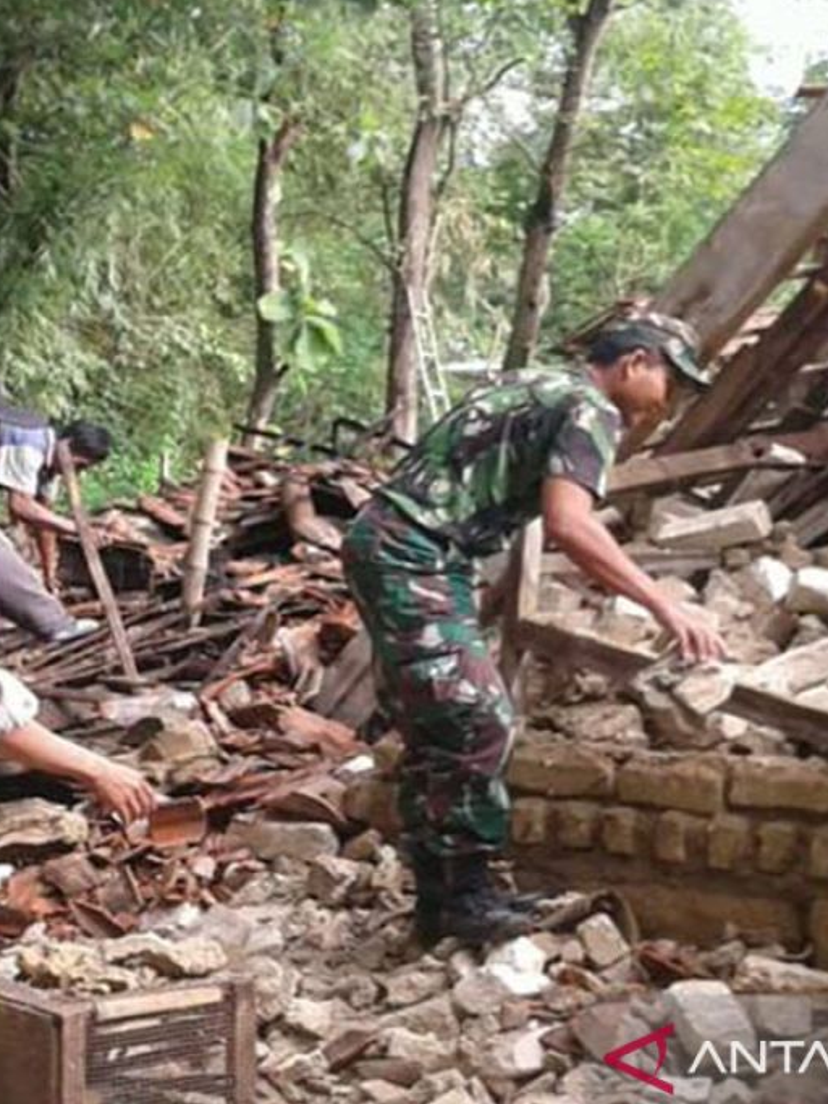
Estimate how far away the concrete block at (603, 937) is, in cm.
533.6
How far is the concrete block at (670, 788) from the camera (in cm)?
565.2
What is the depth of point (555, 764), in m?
5.965
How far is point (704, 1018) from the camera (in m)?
4.605
